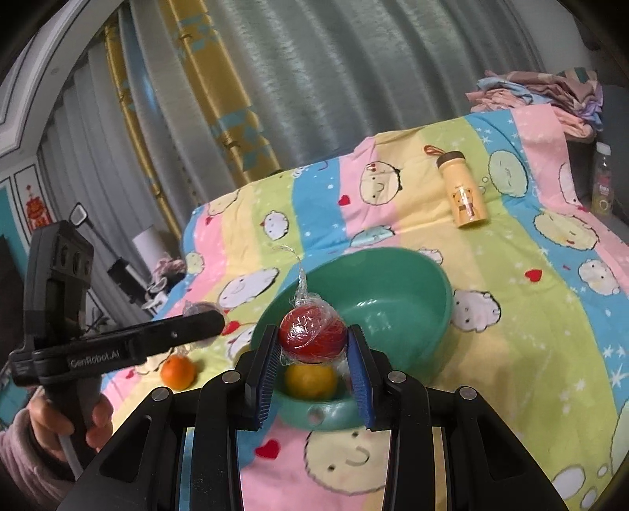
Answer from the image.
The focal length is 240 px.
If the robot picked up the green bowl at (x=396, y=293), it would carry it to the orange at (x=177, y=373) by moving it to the left in the frame.
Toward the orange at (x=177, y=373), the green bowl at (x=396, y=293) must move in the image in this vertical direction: down.
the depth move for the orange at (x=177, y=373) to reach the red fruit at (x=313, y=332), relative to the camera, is closer
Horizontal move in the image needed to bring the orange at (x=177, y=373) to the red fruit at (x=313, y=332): right.
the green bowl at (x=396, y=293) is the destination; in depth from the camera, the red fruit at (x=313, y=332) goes farther
